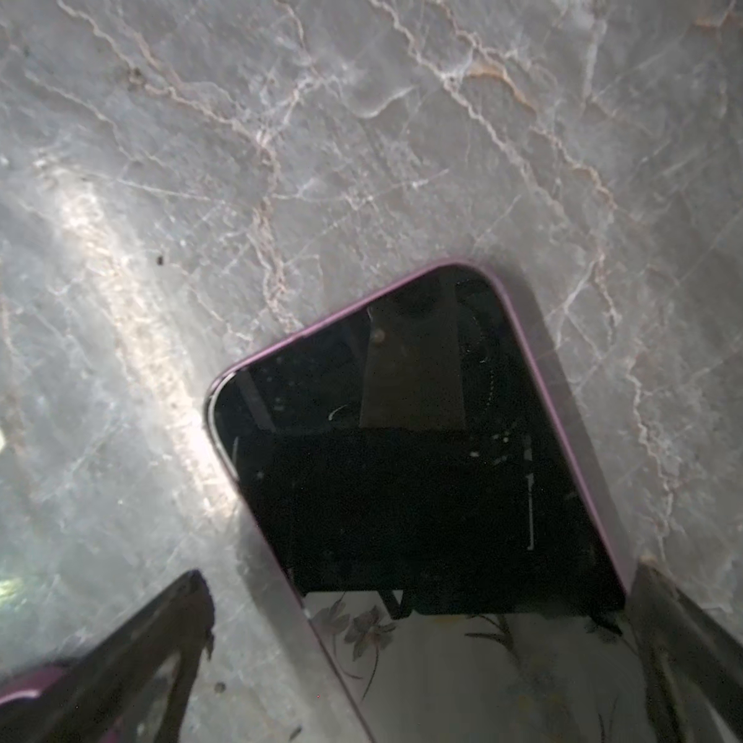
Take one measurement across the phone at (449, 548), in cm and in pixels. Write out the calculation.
True span: about 7.7 cm
Endpoints: (311, 621), (584, 478)
Span in pixels = sqrt((584 - 311)^2 + (621 - 478)^2) = 308 px
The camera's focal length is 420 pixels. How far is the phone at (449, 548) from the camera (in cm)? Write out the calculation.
Distance = focal length * true span / span in pixels = 420 * 7.7 / 308 = 10.5 cm
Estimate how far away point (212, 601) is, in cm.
10.1
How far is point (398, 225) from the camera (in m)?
0.098
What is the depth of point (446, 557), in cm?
10.6
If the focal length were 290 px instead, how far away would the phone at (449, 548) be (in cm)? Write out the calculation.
Distance = focal length * true span / span in pixels = 290 * 7.7 / 308 = 7.2 cm
